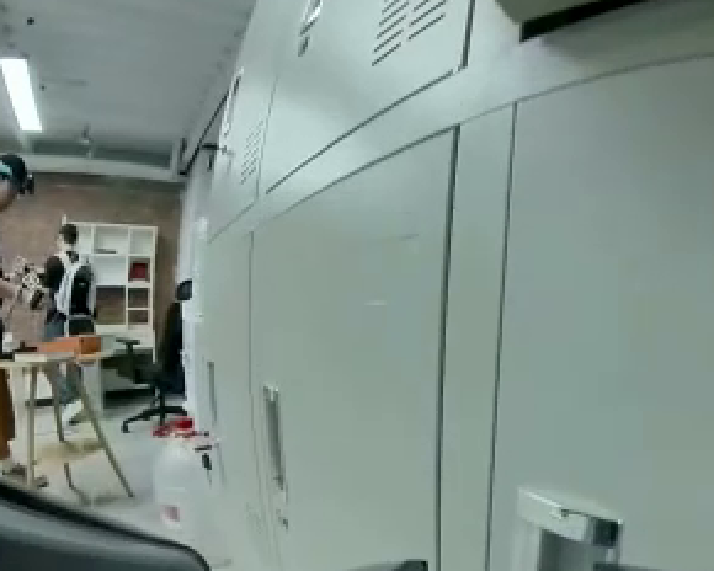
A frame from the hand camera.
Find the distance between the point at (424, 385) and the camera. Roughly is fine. 6 inches
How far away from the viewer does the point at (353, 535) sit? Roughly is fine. 9 inches
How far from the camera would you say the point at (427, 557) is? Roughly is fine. 6 inches
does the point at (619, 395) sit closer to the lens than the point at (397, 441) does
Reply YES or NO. YES
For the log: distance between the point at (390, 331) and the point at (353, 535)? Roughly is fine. 6 inches
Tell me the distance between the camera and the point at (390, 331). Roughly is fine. 7 inches
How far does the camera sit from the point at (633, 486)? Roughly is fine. 3 inches
